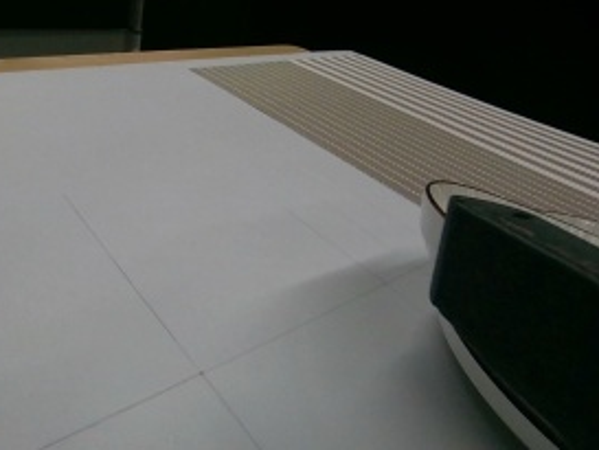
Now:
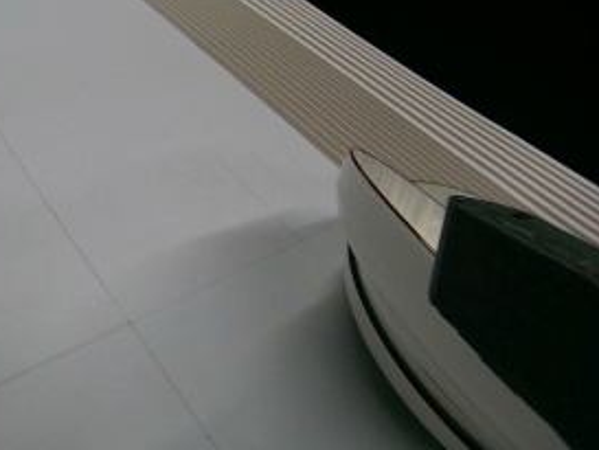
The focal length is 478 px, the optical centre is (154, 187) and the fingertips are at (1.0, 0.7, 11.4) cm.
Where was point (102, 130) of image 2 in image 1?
[167, 193]
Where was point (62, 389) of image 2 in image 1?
[132, 441]
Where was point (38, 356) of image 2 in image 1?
[107, 408]
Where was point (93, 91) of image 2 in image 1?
[157, 159]
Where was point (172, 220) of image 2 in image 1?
[244, 272]
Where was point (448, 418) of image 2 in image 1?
out of view
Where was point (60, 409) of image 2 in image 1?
out of view
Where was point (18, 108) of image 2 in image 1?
[86, 179]
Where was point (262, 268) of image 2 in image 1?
[345, 315]
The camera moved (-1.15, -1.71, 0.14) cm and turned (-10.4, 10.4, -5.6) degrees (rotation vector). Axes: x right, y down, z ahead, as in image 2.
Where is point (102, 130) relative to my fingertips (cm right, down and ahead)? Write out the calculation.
Match in image 1: (167, 193)
Lens distortion: small
Corrected for the turn = (167, 193) rotated by (10.4, -10.4, 5.6) degrees = (83, 102)
Shift in y = 102 - 130 = -28 px
Pixels from centre = 102 - 187 = -85 px
Depth = (focal length * move down - pixels from centre * move ahead) / shift = (478 * (-1.71) - (-85) * 0.14) / (-28) = (-817.38 - (-11.9)) / (-28) = -805.48 / (-28) = 28.8 cm
Right of the camera = (x - centre x) * depth / focal length = (102 - 154) * 28.8 / 478 = -3.1 cm
Down from the camera = (y - centre y) * depth / focal length = (130 - 187) * 28.8 / 478 = -3.4 cm
From the fingertips = (right, down, depth) - fingertips = (-3.1, -3.4, 28.8) - (1.0, 0.7, 11.4) = (-4.1, -4.1, 17.4) cm
Between the fingers? no
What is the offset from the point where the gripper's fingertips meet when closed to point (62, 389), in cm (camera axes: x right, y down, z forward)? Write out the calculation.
Match in image 1: (132, 441)
Lens distortion: small
Corrected for the turn = (132, 441) rotated by (10.4, -10.4, 5.6) degrees = (28, 337)
Shift in y = 337 - 389 = -52 px
Pixels from centre = 337 - 187 = 150 px
Depth = (focal length * move down - pixels from centre * move ahead) / shift = (478 * (-1.71) - 150 * 0.14) / (-52) = (-817.38 - 21) / (-52) = -838.38 / (-52) = 16.1 cm
Right of the camera = (x - centre x) * depth / focal length = (62 - 154) * 16.1 / 478 = -3.1 cm
Down from the camera = (y - centre y) * depth / focal length = (389 - 187) * 16.1 / 478 = 6.8 cm
From the fingertips = (right, down, depth) - fingertips = (-3.1, 6.8, 16.1) - (1.0, 0.7, 11.4) = (-4.1, 6.1, 4.7) cm
Between the fingers? no
